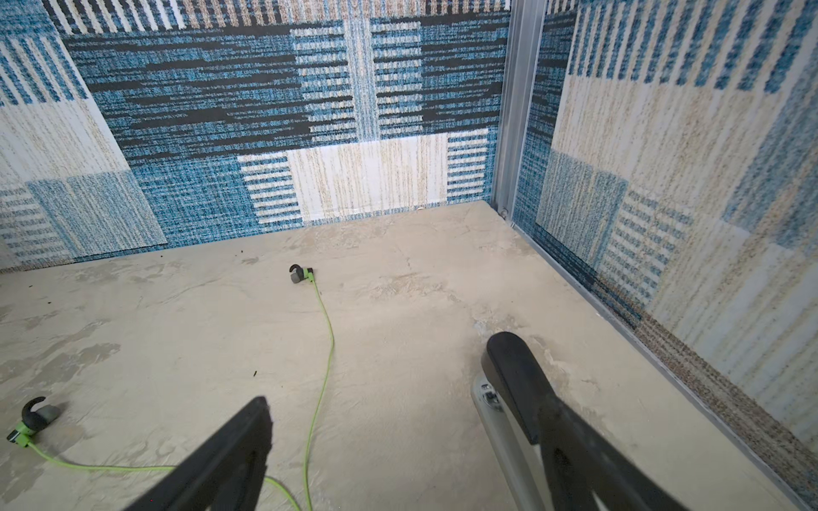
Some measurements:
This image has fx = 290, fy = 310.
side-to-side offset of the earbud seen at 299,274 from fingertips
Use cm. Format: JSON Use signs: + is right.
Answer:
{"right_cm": -13.0}
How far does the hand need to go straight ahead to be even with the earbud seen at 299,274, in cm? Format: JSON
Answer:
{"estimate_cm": 24.0}
